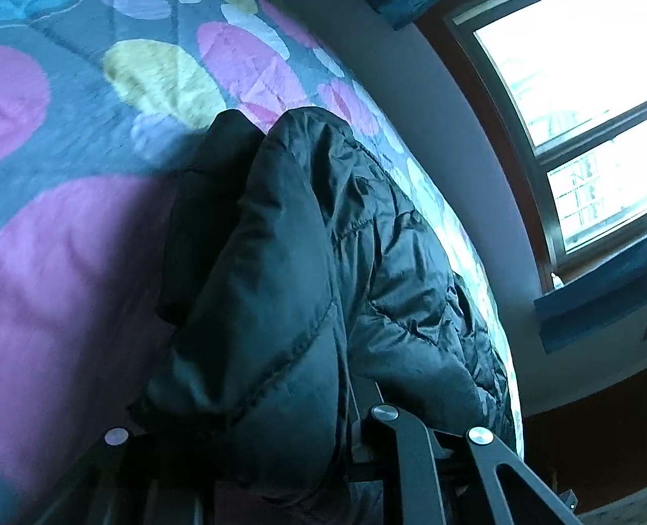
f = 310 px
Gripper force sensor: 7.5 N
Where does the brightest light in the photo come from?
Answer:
The window
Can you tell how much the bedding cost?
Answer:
No, the photo can't show that
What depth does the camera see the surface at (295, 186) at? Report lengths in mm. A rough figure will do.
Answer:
119
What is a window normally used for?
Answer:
Letting in light and air
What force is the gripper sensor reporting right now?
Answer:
The gripper force sensor reads 7.5 N.
